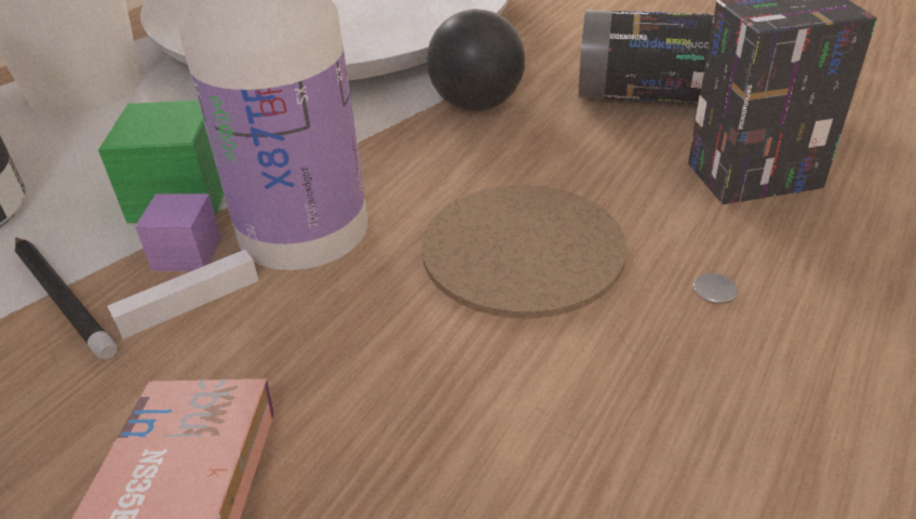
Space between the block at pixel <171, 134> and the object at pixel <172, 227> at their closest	1.1 cm
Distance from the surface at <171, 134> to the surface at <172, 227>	5.1 cm
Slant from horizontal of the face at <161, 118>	0 degrees
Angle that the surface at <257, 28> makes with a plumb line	31 degrees
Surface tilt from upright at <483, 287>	90 degrees
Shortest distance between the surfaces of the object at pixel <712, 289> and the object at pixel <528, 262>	3.0 cm
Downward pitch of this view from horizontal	39 degrees
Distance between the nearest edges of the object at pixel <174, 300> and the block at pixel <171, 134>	4.6 cm
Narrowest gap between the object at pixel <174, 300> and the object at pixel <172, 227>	1.2 cm
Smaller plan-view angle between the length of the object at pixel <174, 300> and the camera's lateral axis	35 degrees
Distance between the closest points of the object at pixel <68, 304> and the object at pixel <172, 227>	3.3 cm
